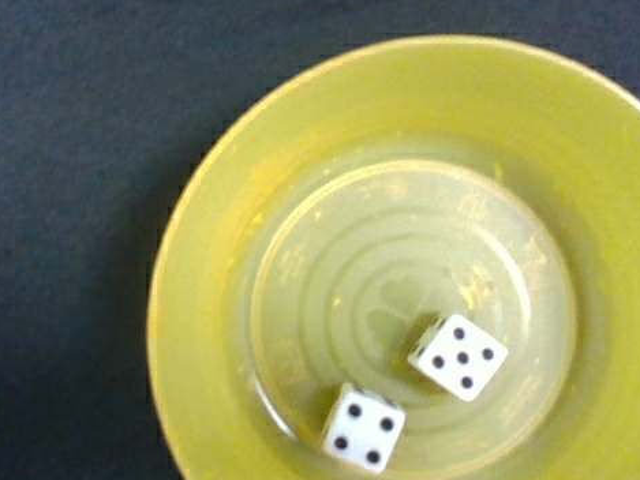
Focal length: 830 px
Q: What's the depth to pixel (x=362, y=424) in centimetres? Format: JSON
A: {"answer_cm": 20.0}
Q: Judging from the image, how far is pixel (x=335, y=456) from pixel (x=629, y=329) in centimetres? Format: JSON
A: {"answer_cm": 7.9}
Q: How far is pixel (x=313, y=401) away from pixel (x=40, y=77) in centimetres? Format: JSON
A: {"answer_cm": 11.0}
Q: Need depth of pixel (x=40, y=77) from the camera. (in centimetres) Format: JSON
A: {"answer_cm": 21.5}
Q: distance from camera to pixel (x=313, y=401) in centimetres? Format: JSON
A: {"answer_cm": 21.3}
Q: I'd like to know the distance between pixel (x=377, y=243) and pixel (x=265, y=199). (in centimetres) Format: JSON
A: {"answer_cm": 3.2}
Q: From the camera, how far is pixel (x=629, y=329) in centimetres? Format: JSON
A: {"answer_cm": 20.7}
